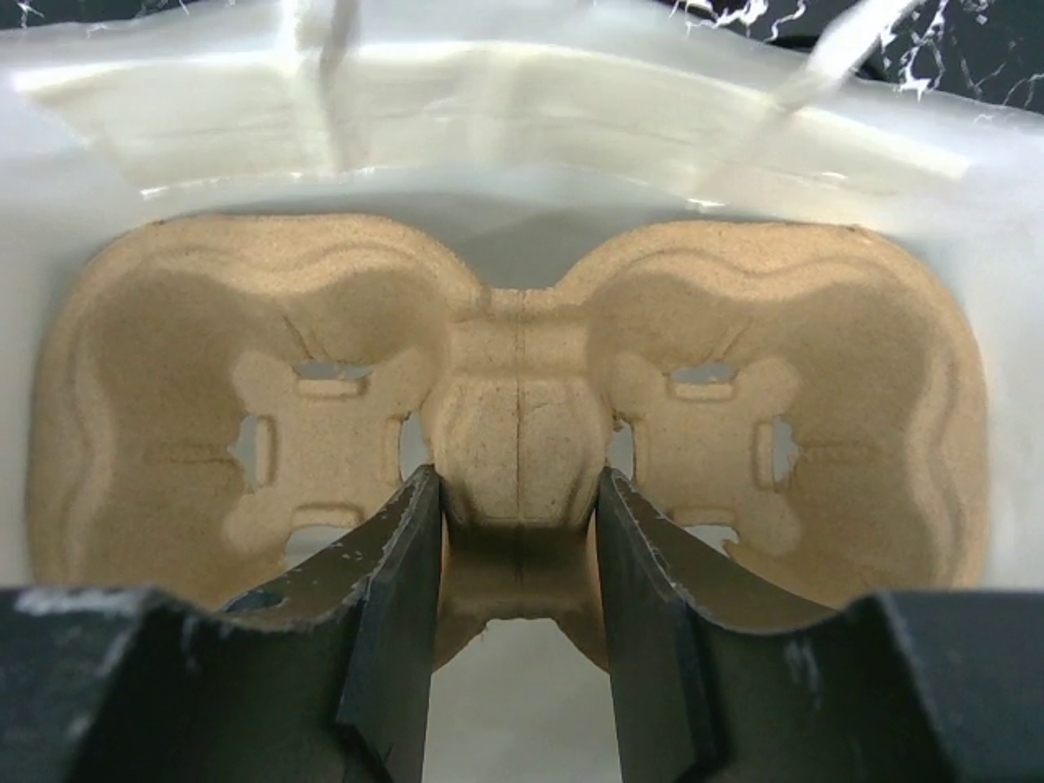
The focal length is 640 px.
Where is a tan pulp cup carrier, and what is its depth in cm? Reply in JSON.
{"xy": [186, 327], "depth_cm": 14.9}
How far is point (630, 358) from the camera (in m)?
0.167
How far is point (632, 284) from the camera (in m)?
0.147
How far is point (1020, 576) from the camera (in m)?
0.134
